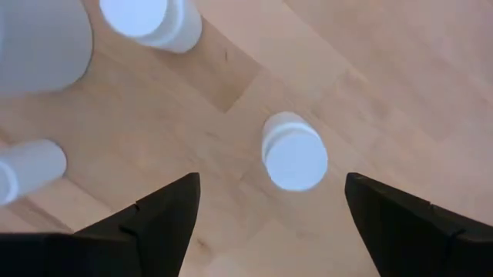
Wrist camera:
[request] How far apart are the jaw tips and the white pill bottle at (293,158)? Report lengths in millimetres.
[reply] 37
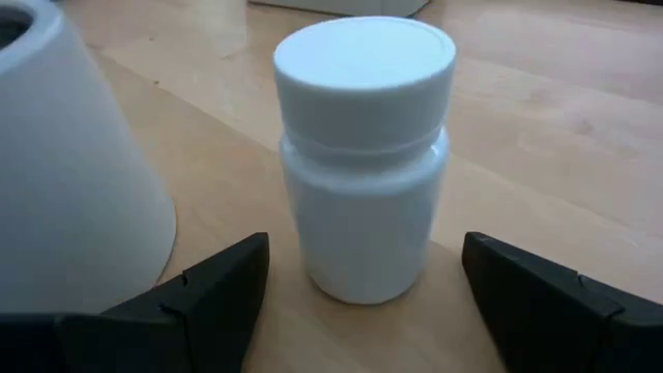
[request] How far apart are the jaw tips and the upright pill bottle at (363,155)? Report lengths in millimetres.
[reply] 56
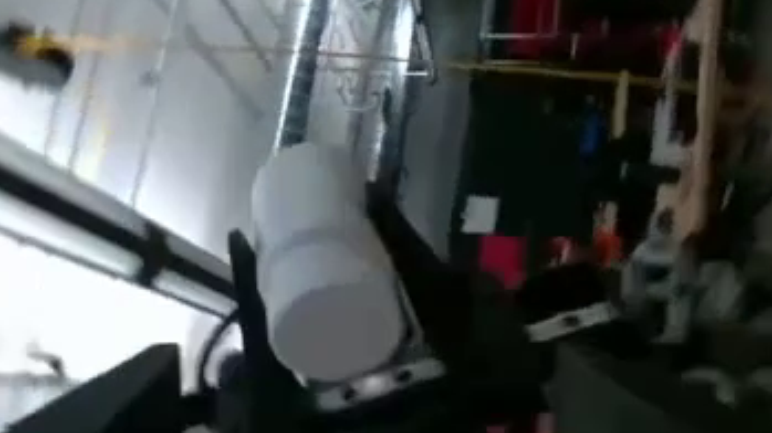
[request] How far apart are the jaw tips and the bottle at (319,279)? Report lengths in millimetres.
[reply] 73
